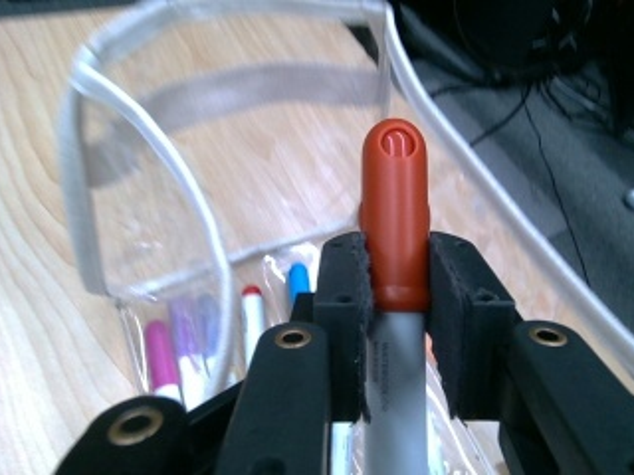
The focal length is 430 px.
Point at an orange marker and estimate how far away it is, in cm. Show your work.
Location: (393, 218)
Endpoints: (359, 215), (428, 215)
Span in pixels = 428 - 359 = 69 px
Actual span ≈ 1.9 cm
Depth = focal length × actual span / span in pixels = 430 × 1.9 / 69 = 11.8 cm
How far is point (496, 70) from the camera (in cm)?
160.7
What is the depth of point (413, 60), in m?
1.664
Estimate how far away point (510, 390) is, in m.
0.074
